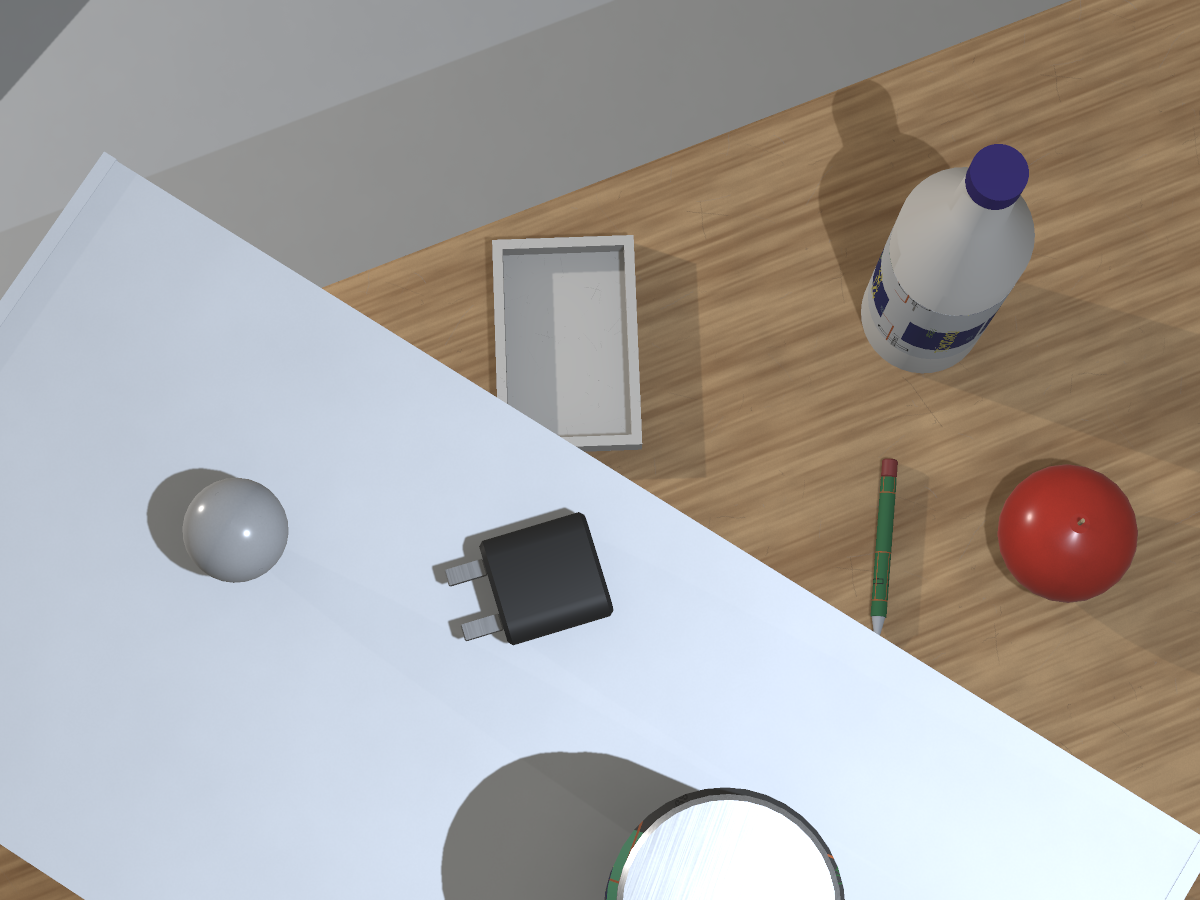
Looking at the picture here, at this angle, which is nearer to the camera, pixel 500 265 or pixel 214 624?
pixel 214 624

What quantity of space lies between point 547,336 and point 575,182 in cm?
97.1

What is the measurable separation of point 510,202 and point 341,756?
159.6cm

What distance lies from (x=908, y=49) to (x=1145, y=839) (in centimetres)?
168.6

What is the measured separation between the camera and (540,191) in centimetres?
253.1

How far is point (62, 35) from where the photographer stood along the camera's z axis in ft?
8.392

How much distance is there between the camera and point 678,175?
160.5cm

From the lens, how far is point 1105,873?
96.8 cm

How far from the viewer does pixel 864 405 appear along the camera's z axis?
62.13 inches

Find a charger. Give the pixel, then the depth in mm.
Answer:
(538,580), 969 mm

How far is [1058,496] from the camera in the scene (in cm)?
149.5

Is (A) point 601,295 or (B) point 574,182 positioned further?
(B) point 574,182

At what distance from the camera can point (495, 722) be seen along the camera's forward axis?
0.977 metres

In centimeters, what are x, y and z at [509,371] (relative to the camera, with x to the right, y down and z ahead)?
(-5.6, -4.9, 157.8)

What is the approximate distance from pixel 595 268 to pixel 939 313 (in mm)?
251

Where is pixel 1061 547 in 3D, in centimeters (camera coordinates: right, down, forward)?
(26.9, 5.7, 148.8)

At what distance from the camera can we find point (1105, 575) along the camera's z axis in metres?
1.497

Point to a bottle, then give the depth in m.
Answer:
(950, 262), 1.377 m

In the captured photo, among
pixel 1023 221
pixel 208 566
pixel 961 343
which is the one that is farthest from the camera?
pixel 961 343
